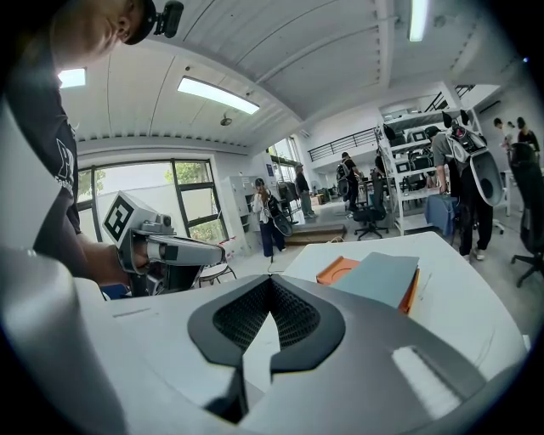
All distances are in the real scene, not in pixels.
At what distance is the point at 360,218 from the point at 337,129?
5.57 meters

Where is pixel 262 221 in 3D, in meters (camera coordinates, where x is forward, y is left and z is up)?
(2.534, 0.217, -0.154)

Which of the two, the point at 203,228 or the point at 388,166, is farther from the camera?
the point at 203,228

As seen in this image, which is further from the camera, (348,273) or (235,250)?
(235,250)

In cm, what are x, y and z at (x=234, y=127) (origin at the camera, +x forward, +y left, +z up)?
(245.2, 85.6, 190.7)

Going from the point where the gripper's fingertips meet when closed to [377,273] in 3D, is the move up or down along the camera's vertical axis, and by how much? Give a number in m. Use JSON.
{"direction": "down", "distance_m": 0.094}

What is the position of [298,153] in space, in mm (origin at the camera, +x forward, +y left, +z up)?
(5269, -1122, 2640)

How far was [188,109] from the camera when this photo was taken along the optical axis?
1.50 m

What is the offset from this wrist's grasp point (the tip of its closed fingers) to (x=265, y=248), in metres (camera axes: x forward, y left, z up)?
(2.453, 0.146, -0.660)

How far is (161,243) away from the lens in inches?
5.29

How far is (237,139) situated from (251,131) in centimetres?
46.6

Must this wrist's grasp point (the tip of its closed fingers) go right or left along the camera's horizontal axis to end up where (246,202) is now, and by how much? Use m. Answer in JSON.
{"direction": "left", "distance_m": 0.618}

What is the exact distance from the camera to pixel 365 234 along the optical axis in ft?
7.02

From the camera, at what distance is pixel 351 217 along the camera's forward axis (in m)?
2.59

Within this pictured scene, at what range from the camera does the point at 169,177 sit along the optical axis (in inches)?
90.04

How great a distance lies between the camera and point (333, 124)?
524.2 cm

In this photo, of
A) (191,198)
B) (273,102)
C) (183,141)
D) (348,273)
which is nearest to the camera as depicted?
(348,273)

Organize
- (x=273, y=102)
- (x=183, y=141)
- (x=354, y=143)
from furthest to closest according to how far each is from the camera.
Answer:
(x=354, y=143), (x=183, y=141), (x=273, y=102)

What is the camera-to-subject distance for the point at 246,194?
2981 mm

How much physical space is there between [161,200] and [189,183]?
766mm

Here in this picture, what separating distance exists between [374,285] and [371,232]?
2552 mm

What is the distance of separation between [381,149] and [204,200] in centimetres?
396.1

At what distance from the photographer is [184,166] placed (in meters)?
2.55

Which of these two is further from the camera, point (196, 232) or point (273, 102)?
point (196, 232)

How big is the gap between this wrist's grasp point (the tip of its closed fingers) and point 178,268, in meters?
0.15

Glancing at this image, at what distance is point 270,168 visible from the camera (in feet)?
14.86

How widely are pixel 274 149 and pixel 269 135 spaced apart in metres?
1.70
